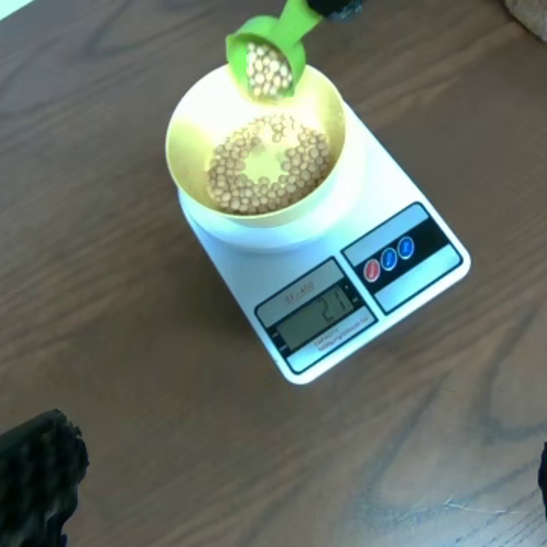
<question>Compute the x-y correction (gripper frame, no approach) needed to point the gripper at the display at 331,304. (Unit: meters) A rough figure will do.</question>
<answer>Right by 0.01 m and down by 0.10 m.</answer>
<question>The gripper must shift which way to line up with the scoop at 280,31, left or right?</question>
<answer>Left.</answer>
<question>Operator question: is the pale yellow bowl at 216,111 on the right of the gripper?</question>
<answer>No.</answer>
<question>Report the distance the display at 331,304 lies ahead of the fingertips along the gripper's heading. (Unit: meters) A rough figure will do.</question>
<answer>0.23 m.</answer>
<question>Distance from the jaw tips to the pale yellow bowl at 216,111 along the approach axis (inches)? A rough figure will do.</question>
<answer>12 in.</answer>
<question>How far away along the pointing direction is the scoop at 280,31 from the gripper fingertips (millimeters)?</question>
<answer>219 mm.</answer>
